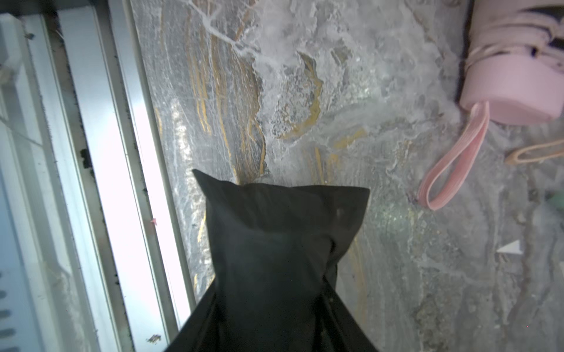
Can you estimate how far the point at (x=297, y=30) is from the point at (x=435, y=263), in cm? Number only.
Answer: 17.5
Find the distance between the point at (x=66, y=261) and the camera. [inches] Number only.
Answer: 4.6
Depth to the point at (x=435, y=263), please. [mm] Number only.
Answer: 138
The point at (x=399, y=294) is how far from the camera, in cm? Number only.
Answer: 13.6
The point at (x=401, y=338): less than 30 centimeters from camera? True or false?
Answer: true
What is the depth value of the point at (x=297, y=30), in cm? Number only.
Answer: 12.7
